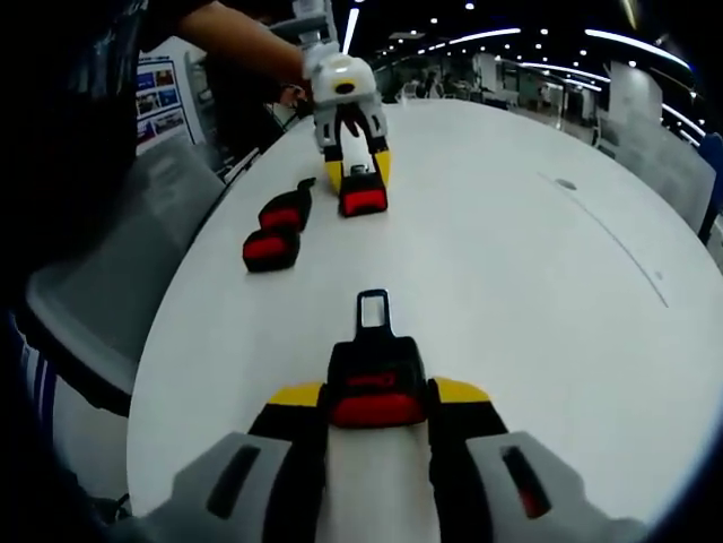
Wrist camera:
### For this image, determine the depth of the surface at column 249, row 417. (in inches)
4.6

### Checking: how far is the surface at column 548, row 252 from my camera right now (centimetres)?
17.6

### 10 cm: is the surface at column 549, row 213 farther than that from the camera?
Yes

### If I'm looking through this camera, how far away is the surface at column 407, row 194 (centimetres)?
27.7

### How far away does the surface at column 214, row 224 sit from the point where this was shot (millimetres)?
318

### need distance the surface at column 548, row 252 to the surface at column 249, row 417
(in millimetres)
276

